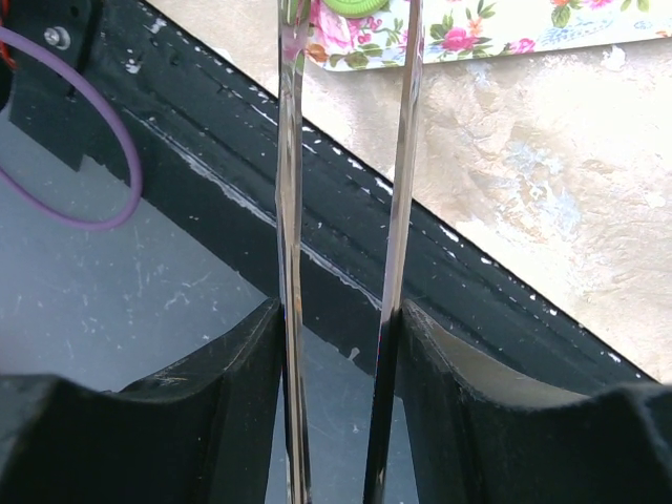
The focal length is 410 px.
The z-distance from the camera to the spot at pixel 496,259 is 23.2 centimetres.
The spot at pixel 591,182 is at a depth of 20.4 centimetres.
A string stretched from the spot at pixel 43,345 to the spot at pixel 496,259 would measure 40.1 centimetres.
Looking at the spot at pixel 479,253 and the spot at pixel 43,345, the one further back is the spot at pixel 43,345.
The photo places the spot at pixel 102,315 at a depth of 34.1 centimetres.
